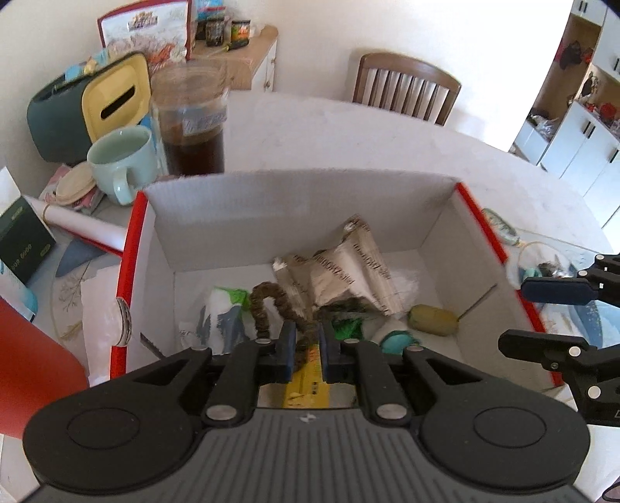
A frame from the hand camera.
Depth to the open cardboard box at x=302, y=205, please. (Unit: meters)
0.235
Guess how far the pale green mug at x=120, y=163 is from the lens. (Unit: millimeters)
244
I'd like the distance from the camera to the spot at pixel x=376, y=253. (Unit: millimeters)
246
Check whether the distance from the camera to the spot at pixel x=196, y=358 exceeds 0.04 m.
Yes.
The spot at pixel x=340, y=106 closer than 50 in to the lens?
Yes.
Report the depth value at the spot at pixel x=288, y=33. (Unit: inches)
34.4
